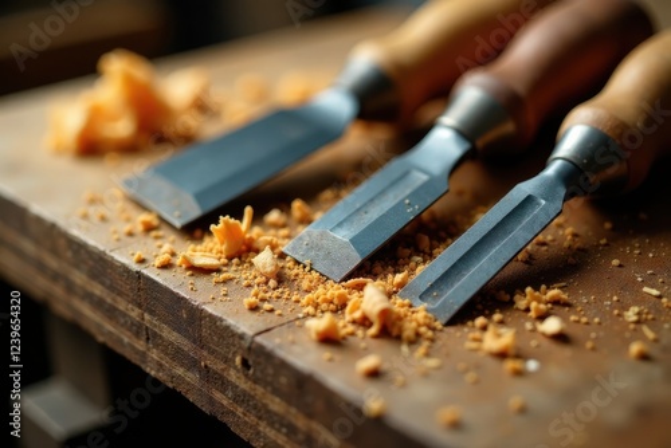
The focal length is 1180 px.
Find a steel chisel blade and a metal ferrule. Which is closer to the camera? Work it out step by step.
Steel chisel blade: pixel (240, 160), depth ≈ 38.6 cm
Metal ferrule: pixel (595, 158), depth ≈ 35.0 cm
Depths: 35.0 < 38.6
Answer: metal ferrule
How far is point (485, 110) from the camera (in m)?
0.378
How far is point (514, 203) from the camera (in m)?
0.339
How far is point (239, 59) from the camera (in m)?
0.532
